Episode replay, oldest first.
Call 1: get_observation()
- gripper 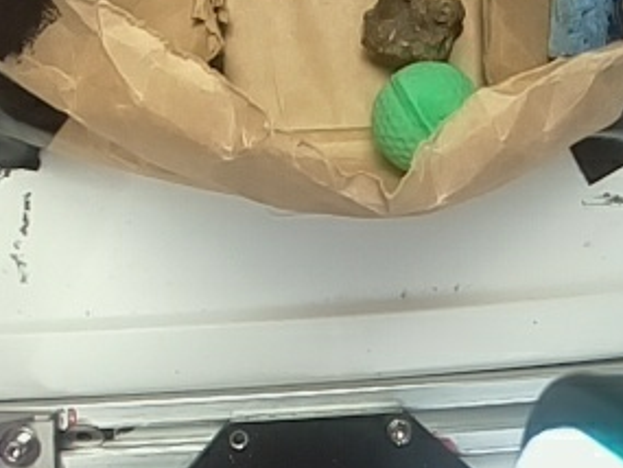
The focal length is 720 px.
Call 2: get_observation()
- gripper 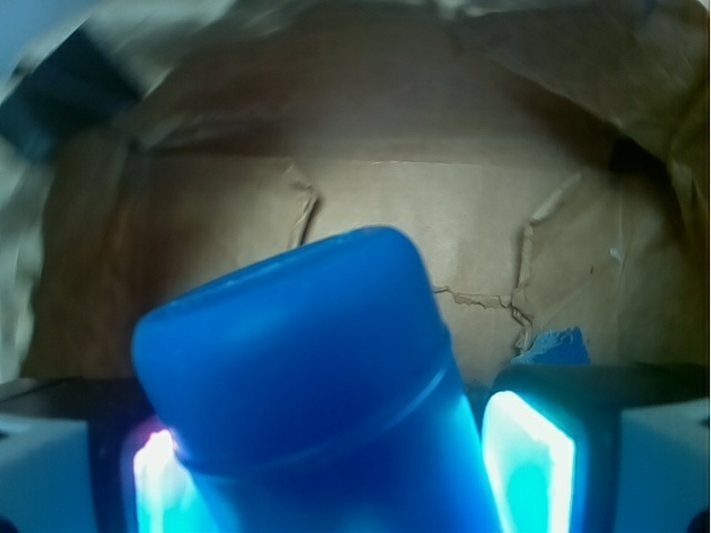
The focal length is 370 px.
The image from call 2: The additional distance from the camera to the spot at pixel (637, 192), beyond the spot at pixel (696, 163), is 6 cm.
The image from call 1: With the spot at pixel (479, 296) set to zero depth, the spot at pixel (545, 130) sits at -11 cm.
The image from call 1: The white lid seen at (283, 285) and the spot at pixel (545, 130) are 14 cm apart.
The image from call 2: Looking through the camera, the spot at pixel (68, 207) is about 15 cm away.
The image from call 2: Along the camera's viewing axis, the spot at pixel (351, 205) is 18 cm out.
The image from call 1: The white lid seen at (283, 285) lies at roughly 29 cm from the camera.
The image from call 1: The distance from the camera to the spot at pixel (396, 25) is 27 cm.
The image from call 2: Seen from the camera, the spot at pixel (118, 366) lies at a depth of 19 cm.
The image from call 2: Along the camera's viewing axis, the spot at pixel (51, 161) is 9 cm out.
